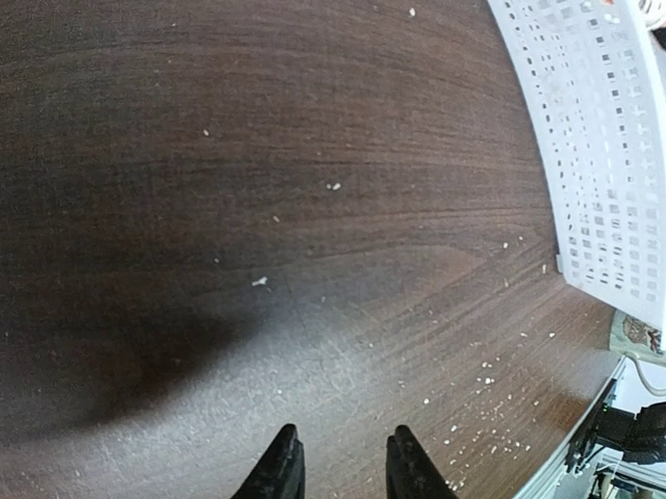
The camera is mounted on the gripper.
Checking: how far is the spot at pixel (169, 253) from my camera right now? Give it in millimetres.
105 mm.
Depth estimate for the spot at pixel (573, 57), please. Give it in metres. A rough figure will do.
0.17 m.
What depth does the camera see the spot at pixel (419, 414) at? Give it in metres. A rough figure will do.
0.18 m.
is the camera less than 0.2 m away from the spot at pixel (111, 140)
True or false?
True.
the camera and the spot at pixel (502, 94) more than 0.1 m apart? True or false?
True.
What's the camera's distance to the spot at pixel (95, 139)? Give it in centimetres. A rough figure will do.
9 cm.
